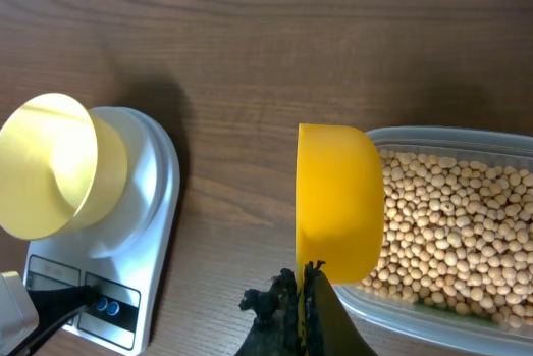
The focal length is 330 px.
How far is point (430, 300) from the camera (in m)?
0.198
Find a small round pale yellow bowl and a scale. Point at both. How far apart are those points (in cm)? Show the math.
Small round pale yellow bowl: pixel (56, 163), depth ~ 31.3 cm
Scale: pixel (106, 256), depth ~ 30.0 cm
Difference across the image ~ 10.2 cm
Depth difference = 31.3 - 30.0 = 1.3 cm
Distance = sqrt(difference across the image**2 + depth difference**2) = sqrt(10.2**2 + 1.3**2) = 10.3 cm
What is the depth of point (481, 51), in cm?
26.0
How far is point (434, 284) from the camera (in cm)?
19.9
